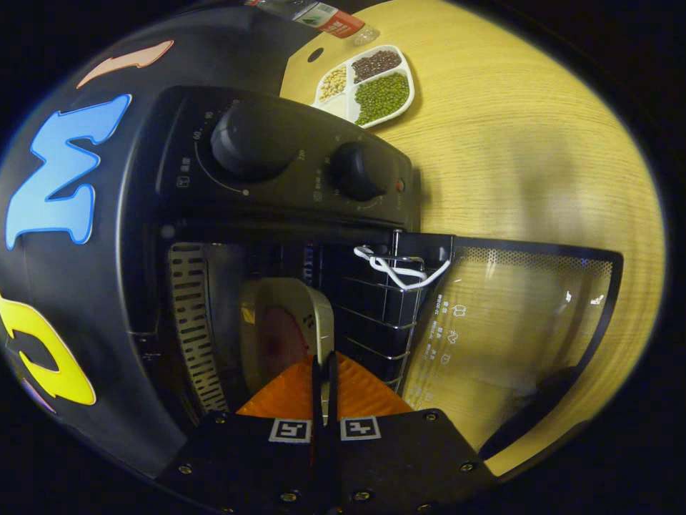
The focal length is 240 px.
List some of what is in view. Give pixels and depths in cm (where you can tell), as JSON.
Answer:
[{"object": "electric oven", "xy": [261, 214], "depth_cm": 9.2}, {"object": "desk", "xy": [526, 157]}, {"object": "pink food", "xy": [279, 339]}]

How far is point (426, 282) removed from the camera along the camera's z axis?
0.413ft

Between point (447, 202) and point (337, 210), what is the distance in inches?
4.08

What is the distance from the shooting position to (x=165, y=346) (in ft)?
0.219

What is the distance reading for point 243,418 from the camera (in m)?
0.057

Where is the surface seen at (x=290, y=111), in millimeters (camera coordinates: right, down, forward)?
(-23, -81, 88)

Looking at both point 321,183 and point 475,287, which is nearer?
point 321,183

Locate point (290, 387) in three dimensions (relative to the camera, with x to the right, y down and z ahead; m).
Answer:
(-0.024, 0.073, 0.094)

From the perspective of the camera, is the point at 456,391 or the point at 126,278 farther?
the point at 456,391

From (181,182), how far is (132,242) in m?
0.030

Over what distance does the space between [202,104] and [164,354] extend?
12.0cm

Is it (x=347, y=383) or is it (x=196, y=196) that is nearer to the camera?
(x=196, y=196)

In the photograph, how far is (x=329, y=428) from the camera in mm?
60

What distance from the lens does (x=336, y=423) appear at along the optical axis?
0.209 ft

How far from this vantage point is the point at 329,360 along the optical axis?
12.1cm

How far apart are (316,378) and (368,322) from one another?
2.44 inches

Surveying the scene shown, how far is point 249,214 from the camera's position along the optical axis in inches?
3.48

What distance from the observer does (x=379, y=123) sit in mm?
203
